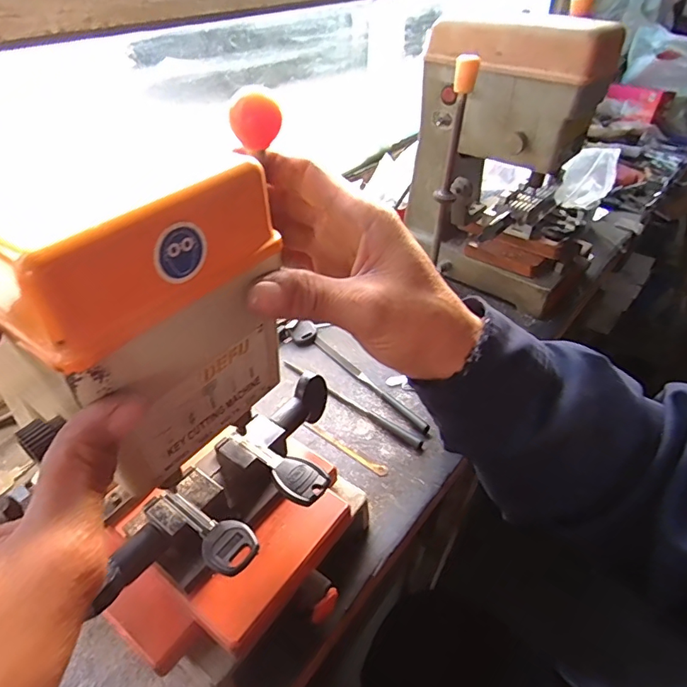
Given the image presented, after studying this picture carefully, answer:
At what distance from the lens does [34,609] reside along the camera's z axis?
139mm

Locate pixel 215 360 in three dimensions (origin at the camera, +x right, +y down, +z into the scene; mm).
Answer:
(-62, 8, 236)

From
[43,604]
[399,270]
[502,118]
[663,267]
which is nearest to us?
[43,604]

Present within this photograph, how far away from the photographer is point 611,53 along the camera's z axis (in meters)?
0.394

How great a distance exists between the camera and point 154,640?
274mm

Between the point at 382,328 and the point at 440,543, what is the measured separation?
25.28 inches

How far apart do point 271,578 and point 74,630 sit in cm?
14.9

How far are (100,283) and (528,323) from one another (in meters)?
0.501

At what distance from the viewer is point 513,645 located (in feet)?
1.744

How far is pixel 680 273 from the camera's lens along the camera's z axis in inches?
43.01

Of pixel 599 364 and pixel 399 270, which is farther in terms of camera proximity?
pixel 599 364

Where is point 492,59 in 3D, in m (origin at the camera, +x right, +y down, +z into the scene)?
(0.142, -0.270, 0.465)

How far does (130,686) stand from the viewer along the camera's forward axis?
30.9 cm

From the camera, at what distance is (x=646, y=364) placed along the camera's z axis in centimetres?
137.8

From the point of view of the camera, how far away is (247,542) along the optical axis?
0.262 metres

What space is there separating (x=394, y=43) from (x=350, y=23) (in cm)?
8.4

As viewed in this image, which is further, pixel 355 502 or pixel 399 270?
pixel 355 502

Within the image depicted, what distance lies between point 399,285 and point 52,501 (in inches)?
6.49

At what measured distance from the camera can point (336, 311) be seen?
234mm

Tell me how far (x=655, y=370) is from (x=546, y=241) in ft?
3.510

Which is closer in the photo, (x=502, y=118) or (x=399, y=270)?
(x=399, y=270)

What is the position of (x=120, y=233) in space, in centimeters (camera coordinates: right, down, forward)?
(-7.6, -3.8, 16.7)

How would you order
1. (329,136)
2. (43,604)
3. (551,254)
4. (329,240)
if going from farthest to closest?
(329,136) → (551,254) → (329,240) → (43,604)
